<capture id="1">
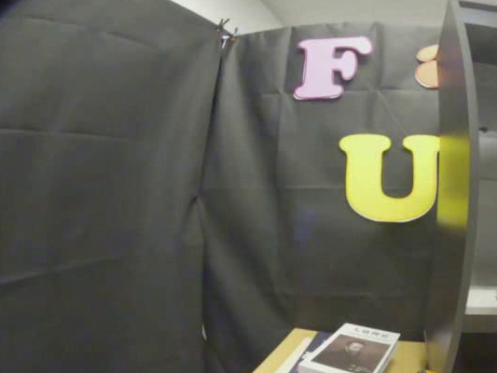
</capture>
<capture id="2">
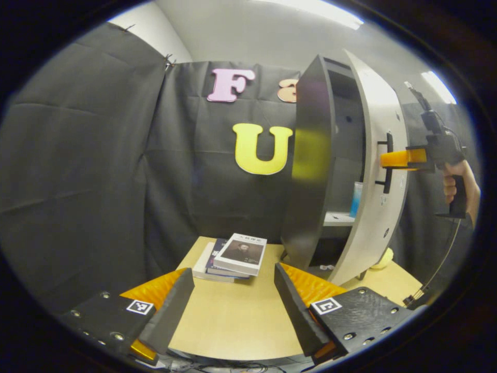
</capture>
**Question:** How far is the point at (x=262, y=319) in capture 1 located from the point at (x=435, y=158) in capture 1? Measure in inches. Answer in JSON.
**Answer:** {"value_in": 34.4}

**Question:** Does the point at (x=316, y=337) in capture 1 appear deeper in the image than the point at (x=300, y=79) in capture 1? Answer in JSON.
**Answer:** {"value": false}

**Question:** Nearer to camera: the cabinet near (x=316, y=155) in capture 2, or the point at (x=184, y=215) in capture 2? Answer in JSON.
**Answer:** {"value": "cabinet near (x=316, y=155) in capture 2"}

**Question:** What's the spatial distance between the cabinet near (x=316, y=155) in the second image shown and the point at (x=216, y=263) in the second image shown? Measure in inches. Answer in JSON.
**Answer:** {"value_in": 21.9}

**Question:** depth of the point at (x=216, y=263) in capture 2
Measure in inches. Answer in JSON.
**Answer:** {"value_in": 21.5}

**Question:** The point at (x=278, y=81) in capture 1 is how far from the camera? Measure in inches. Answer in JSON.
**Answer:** {"value_in": 44.4}

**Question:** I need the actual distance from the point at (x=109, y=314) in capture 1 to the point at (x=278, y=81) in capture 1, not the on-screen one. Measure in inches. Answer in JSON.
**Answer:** {"value_in": 42.8}

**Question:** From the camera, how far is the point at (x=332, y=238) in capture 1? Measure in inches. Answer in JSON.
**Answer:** {"value_in": 36.3}

